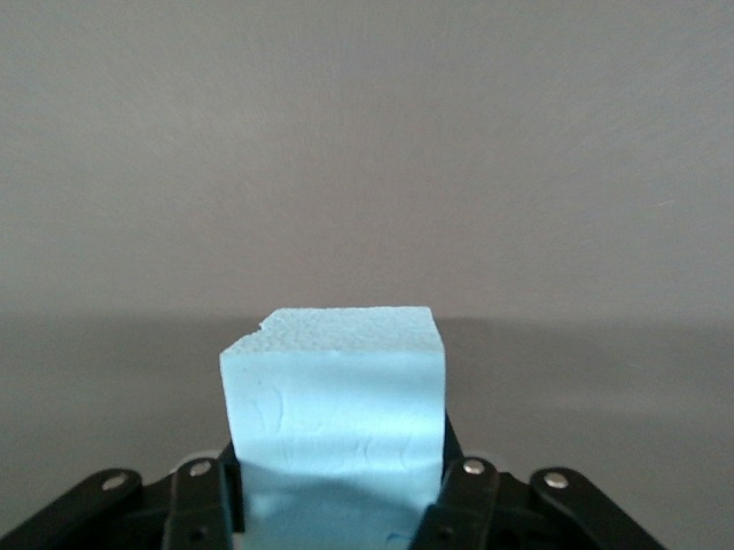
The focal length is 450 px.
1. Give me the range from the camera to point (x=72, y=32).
8.9 in
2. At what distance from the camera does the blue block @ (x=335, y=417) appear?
5.0 in
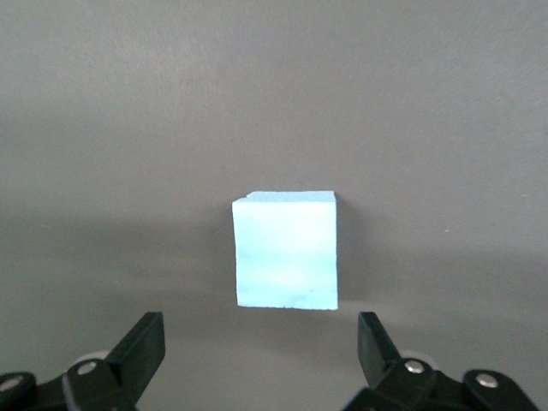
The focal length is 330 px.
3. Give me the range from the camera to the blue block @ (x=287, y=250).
7.3 in
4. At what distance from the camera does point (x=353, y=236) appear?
9.3 in
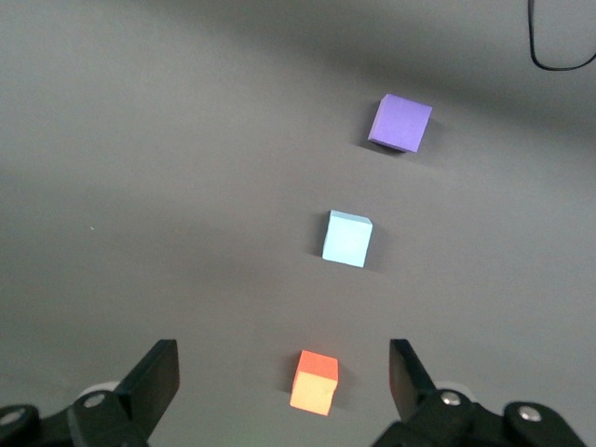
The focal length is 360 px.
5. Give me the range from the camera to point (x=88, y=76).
21.5 in
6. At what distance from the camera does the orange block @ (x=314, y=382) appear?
21.6 in
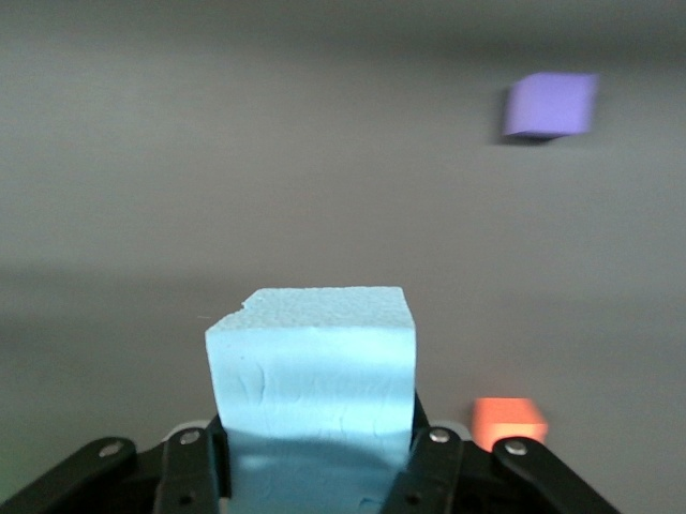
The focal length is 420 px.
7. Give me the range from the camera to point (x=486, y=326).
21.9 in
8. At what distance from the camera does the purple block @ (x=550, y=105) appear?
17.4 in
